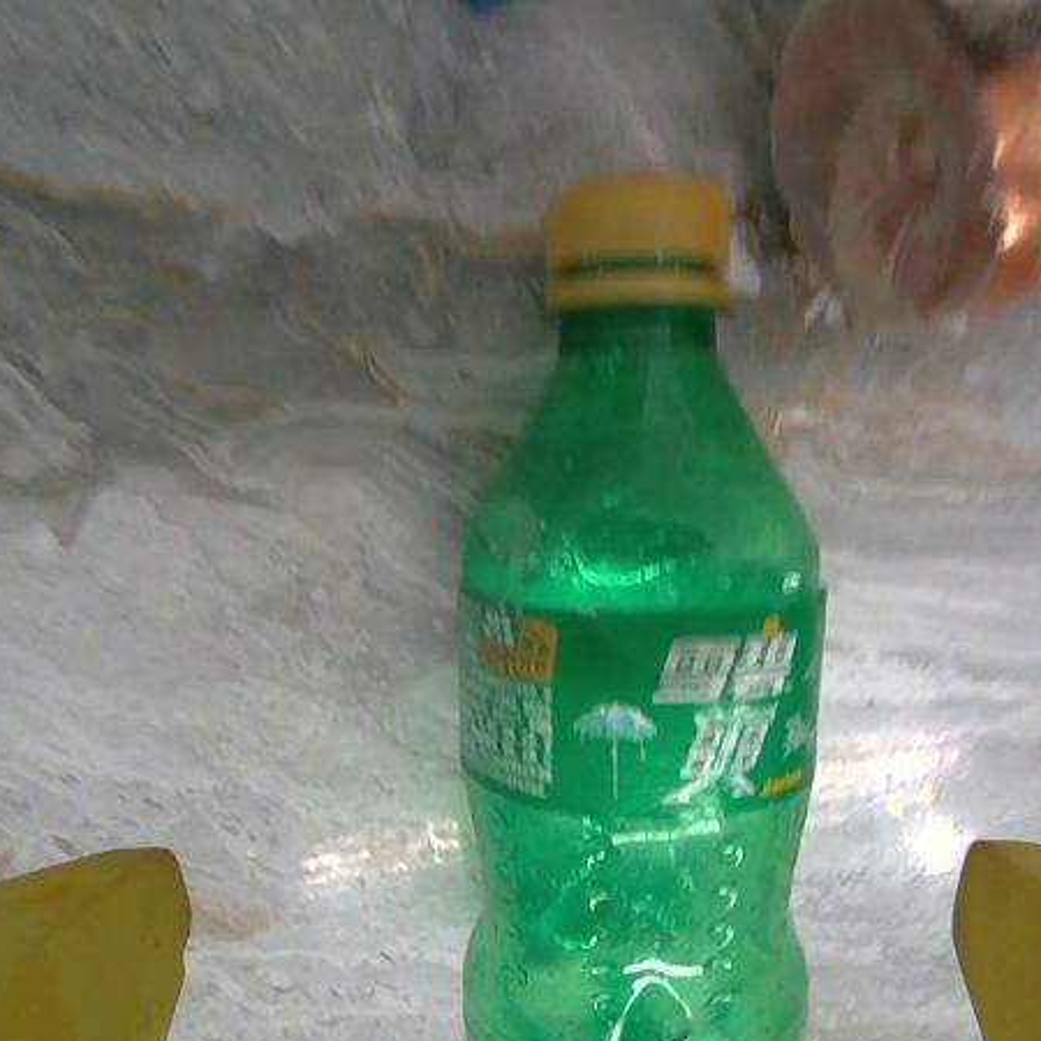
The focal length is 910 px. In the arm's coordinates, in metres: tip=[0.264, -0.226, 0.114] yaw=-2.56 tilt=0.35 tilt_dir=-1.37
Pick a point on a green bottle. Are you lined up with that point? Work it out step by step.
Green bottle: at (637, 697)
Spot straight below the gripper: (528, 758)
Error right in the image ~ 0.015 m
Error up in the image ~ 0.010 m
Image right, in the arm's axes = (cos(yaw), sin(yaw)) = (cos(-2.56), sin(-2.56)) = (-0.836, -0.549)
Image up, in the arm's axes = (-sin(yaw), cos(yaw)) = (0.549, -0.836)
Move = error right * image right + error up * image up = 0.015 * (-0.836, -0.549) + 0.010 * (0.549, -0.836) = (-0.007, -0.017) m
Target = tip + move = (0.264, -0.226) + (-0.007, -0.017) = (0.257, -0.243) m
Distance to move = sqrt((-0.007)**2 + (-0.017)**2) = 0.018 m
Lined up (within 0.02 m)? 0.018 < 0.02, so yes
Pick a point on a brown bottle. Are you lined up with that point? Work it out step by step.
Brown bottle: at (984, 163)
Spot straight below the gripper: (528, 758)
Error right in the image ~ 0.059 m
Error up in the image ~ 0.083 m
Image right, in the arm's axes = (cos(yaw), sin(yaw)) = (cos(-2.56), sin(-2.56)) = (-0.836, -0.549)
Image up, in the arm's axes = (-sin(yaw), cos(yaw)) = (0.549, -0.836)
Move = error right * image right + error up * image up = 0.059 * (-0.836, -0.549) + 0.083 * (0.549, -0.836) = (-0.004, -0.102) m
Target = tip + move = (0.264, -0.226) + (-0.004, -0.102) = (0.260, -0.328) m
Distance to move = sqrt((-0.004)**2 + (-0.102)**2) = 0.102 m
Lined up (within 0.02 m)? 0.102 >= 0.02, so no
